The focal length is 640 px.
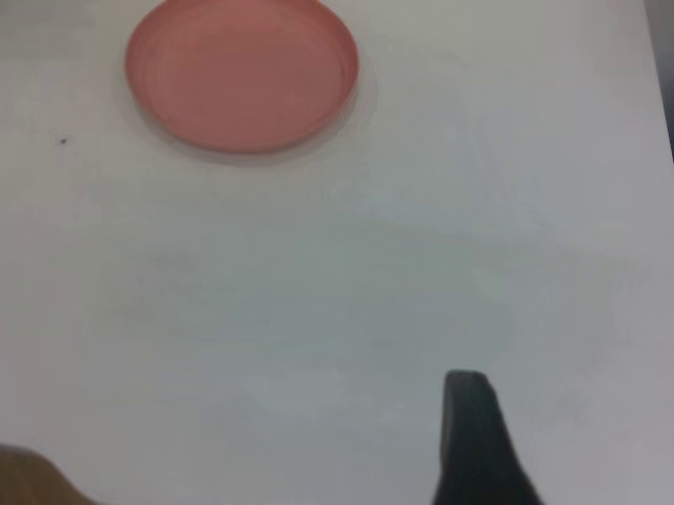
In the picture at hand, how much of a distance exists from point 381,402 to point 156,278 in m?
0.188

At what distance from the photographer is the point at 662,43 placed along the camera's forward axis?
2.302 feet

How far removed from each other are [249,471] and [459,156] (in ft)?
1.020

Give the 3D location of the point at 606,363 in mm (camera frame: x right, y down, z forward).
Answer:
(196, 76, 461)

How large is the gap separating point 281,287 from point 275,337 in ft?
0.131

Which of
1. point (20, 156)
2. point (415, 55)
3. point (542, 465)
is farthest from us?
point (415, 55)

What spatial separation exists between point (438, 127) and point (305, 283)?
0.642ft

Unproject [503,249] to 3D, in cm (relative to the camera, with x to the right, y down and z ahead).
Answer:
(13.6, -0.6, 50.5)

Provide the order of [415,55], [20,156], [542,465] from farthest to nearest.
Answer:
[415,55]
[20,156]
[542,465]

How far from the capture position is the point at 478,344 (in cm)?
46.3

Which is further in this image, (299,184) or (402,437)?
(299,184)

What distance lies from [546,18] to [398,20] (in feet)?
0.490

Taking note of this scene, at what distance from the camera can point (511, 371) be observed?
0.454 m

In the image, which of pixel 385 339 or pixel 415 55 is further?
pixel 415 55

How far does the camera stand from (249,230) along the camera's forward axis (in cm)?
50.0

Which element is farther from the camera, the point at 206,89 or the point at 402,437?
the point at 206,89

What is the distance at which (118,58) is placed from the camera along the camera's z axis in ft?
1.916

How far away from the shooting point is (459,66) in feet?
1.987

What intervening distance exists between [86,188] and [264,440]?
0.247 metres

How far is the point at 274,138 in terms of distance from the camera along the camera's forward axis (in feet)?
1.791

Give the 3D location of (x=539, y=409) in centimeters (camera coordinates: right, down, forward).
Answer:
(14.3, 10.4, 44.1)

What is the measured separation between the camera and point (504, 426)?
43.2 cm

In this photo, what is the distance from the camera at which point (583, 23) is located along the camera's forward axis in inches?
25.44
